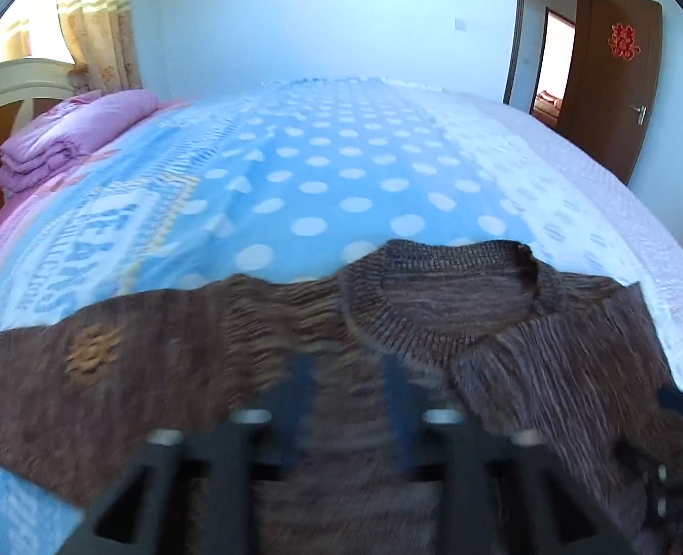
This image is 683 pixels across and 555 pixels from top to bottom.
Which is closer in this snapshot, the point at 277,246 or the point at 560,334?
the point at 560,334

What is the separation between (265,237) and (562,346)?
0.823 ft

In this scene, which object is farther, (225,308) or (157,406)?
(225,308)

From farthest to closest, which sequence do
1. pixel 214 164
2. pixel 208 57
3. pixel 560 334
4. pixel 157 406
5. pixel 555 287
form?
1. pixel 208 57
2. pixel 214 164
3. pixel 555 287
4. pixel 560 334
5. pixel 157 406

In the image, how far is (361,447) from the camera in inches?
4.91

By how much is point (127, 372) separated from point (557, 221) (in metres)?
0.44

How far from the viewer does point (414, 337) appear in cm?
17.2

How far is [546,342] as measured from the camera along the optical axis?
0.16 metres

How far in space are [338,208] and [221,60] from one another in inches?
78.99

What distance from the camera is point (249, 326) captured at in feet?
0.55

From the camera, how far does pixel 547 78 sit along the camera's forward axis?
2.63 meters

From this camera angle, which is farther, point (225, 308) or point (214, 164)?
point (214, 164)

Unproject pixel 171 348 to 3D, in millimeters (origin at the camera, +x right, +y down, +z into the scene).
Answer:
(-108, 44, 159)

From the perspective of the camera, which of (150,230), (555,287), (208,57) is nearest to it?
(555,287)

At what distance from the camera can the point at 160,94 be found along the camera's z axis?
4.675 feet

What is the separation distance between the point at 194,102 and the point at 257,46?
110.6cm

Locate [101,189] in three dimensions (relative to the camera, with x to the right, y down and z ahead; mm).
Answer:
(-383, -145, 333)

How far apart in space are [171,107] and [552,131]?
4.411ft

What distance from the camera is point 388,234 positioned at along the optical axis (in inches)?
9.78

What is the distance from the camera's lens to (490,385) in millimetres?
139

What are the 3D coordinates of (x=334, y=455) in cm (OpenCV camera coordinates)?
(-0.4, 8.5, 12.1)

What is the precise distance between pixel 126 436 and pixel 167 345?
6.7 centimetres

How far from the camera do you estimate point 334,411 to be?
0.450 ft
